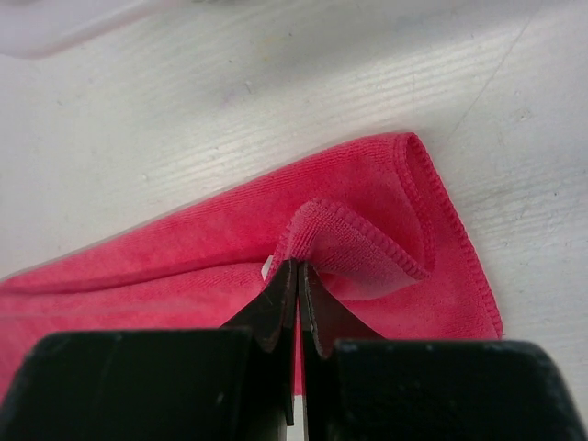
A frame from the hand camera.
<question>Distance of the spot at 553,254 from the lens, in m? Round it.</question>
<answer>Approximately 0.17 meters.</answer>
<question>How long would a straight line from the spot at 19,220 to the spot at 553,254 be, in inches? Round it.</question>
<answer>Approximately 14 inches.</answer>
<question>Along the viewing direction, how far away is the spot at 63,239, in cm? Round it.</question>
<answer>Approximately 26 centimeters.</answer>
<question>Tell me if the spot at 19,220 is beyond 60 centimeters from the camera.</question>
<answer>No.</answer>
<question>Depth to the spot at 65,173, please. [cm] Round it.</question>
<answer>Approximately 24 centimeters.</answer>
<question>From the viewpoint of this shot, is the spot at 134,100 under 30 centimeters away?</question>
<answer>Yes.</answer>
